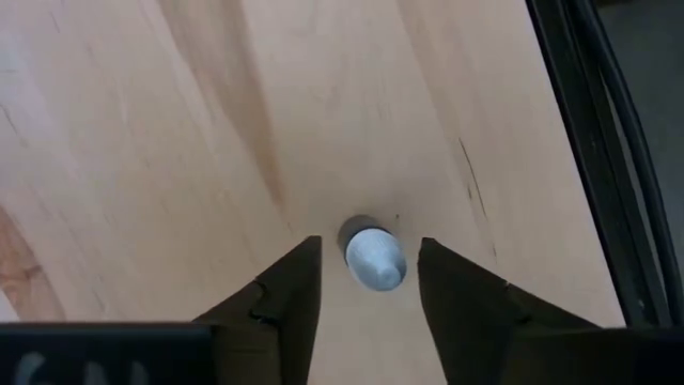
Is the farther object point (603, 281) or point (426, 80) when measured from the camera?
point (603, 281)

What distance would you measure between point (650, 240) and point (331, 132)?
0.547 ft

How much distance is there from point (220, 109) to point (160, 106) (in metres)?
0.022

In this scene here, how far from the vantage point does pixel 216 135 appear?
0.449 feet

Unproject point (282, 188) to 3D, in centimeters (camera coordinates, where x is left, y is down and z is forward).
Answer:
(2.6, -0.3, 14.2)

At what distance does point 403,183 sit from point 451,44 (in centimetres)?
6.3

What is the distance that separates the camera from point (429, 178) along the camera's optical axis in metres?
0.151

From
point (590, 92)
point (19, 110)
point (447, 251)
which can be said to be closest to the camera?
point (447, 251)

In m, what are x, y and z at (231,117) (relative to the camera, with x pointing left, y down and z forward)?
(0.045, -0.031, 0.137)

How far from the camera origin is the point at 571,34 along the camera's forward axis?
15.4 centimetres

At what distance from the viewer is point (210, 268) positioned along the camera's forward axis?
140 mm

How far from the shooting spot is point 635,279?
6.71 inches

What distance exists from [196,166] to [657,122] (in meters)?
0.208

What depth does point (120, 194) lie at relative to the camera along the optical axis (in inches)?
5.26

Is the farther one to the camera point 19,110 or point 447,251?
point 19,110

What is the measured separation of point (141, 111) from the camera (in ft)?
0.435

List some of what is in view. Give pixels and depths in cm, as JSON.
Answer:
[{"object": "tiny food coloring bottle", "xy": [373, 257], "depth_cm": 10.3}]

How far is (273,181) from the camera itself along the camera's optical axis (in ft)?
0.464
